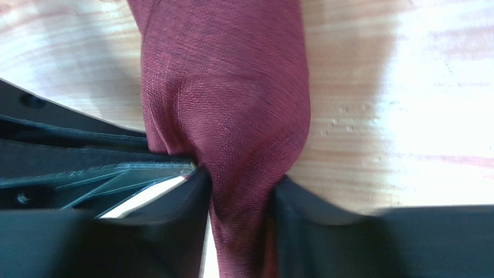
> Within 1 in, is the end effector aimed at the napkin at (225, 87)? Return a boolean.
false
